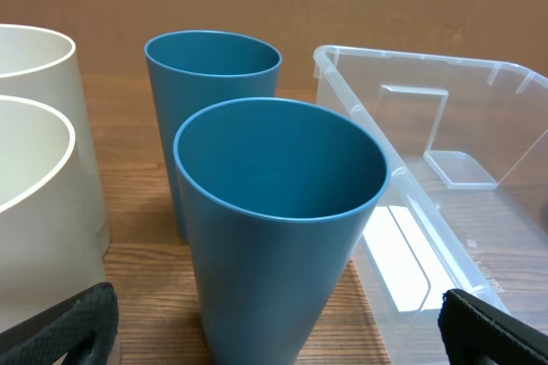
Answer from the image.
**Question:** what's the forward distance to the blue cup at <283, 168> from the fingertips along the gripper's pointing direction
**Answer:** 0.112m

